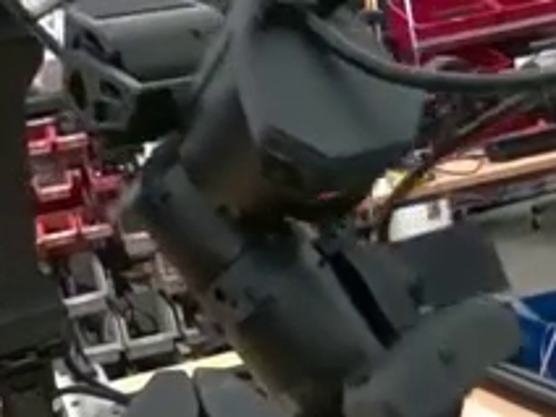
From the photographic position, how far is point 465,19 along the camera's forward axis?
415.2 centimetres

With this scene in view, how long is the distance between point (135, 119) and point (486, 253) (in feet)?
0.517

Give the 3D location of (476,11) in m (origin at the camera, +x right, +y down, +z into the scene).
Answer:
(0.863, -0.886, 4.167)

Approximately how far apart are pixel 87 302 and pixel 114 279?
0.317 ft

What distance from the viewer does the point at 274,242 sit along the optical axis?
334mm

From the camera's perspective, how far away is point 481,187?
247.3 centimetres

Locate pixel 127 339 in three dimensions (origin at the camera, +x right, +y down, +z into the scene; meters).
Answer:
(-0.404, 0.350, 2.236)

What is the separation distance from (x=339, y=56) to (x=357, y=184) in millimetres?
44

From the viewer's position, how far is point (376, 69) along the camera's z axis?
298 mm

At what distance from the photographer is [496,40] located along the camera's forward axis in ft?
13.563

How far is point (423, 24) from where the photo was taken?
4.089 m

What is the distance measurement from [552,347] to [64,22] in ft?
8.137

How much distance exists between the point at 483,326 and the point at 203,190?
110 millimetres

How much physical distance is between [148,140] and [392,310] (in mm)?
118

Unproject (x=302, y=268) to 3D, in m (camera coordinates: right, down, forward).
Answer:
(0.008, 0.023, 0.334)

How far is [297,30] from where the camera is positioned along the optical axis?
29.7 cm

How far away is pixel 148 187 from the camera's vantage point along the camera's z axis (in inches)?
13.71

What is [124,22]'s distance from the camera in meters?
0.367
